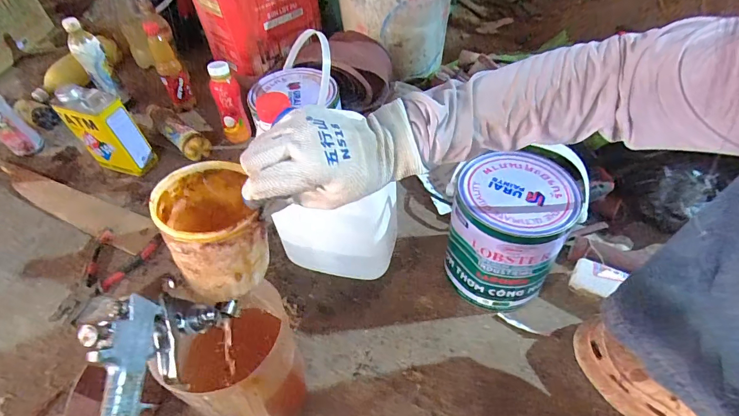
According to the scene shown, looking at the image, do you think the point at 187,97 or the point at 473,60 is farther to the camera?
the point at 187,97

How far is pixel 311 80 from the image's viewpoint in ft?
2.438

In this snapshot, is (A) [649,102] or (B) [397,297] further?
(B) [397,297]

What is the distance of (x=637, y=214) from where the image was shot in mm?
684

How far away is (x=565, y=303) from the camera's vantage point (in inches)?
24.50

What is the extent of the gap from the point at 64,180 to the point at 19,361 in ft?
1.367

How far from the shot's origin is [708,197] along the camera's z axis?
0.638m

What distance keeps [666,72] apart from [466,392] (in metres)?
0.447

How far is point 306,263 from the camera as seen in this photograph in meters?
0.665

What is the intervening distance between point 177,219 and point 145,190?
1.962 feet

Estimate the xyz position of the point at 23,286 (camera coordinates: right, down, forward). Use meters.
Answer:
(-0.610, 0.138, 0.710)

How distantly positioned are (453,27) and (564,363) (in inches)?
42.06

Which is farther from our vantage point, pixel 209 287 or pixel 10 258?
pixel 10 258

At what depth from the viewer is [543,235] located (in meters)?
0.485

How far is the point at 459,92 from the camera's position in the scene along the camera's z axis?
0.329 m

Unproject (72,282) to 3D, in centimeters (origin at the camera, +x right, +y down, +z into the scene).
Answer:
(-51.9, 13.1, 70.3)

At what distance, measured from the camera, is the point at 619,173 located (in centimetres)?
69.7

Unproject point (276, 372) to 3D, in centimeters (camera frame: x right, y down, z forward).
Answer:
(-9.5, 16.9, 40.8)

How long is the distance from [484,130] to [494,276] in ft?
0.941

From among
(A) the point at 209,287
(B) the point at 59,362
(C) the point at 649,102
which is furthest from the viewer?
(B) the point at 59,362

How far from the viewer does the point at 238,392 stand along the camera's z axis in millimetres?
372

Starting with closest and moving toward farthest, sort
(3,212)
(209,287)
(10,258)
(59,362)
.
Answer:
(209,287)
(59,362)
(10,258)
(3,212)

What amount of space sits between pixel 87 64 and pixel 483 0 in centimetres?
119.9
